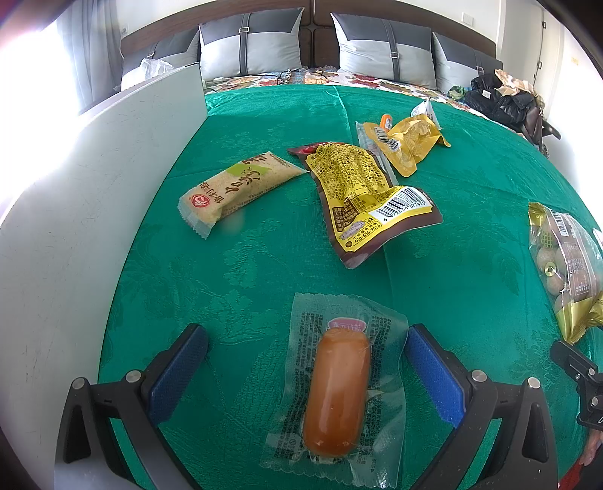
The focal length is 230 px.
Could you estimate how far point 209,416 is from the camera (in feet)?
0.28

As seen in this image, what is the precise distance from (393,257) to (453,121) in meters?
0.40

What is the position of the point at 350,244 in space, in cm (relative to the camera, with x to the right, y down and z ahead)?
(2.4, -0.7, 11.9)

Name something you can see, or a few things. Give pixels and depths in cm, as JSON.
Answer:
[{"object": "sausage", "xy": [337, 392], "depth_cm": 7.6}]

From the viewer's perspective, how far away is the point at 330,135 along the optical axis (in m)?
0.24

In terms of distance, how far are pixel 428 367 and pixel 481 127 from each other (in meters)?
0.55

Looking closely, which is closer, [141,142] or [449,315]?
[449,315]

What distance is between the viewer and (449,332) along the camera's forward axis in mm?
108

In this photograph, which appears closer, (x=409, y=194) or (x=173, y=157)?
(x=409, y=194)

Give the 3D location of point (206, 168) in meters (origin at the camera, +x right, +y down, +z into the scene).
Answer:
(-0.097, -0.090, 0.204)

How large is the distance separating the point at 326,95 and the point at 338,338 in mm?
426

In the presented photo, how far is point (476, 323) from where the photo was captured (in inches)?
4.29

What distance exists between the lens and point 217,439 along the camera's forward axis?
0.260 ft

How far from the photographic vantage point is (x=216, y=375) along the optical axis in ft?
0.32

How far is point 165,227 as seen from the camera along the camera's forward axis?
0.519ft

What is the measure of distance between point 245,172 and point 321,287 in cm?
10.2

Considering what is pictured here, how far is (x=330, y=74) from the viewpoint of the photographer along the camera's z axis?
837 mm

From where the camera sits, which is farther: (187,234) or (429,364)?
(187,234)
